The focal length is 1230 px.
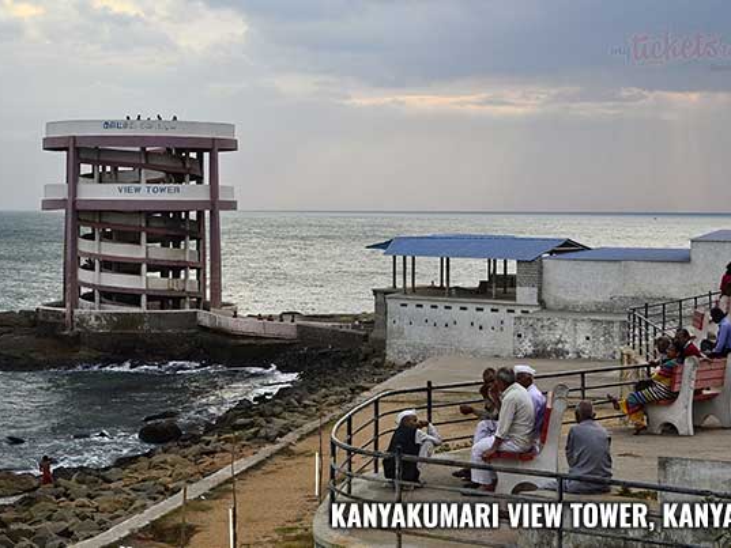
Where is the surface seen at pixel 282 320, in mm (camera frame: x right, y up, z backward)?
(-3288, -1832, -48579)

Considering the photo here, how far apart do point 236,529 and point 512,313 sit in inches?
747

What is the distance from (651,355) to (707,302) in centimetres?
1117

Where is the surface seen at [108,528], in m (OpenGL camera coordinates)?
(-3.54, -3.51, -16.84)

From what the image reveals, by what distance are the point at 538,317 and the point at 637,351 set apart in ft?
32.0

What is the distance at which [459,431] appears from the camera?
1904 cm

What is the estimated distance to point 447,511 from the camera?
36.1ft

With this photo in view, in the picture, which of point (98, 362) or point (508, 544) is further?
point (98, 362)

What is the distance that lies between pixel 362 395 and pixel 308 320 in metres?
23.3

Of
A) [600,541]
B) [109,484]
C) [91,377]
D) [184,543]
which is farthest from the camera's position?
[91,377]

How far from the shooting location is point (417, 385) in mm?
25545

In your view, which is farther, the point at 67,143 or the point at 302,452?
the point at 67,143

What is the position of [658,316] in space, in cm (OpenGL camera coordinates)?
(723, -104, -3064)

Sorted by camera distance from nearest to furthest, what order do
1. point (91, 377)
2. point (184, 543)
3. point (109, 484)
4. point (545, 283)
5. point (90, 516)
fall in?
point (184, 543) < point (90, 516) < point (109, 484) < point (545, 283) < point (91, 377)

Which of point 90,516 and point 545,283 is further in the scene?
point 545,283

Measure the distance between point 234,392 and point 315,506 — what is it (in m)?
24.6

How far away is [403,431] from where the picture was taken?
39.5 feet

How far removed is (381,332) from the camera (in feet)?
130

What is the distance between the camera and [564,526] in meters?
9.98

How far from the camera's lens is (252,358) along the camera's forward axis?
150 feet

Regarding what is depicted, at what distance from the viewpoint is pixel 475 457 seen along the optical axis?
1158cm

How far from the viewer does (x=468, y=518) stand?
35.6 ft

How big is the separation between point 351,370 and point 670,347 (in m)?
24.3
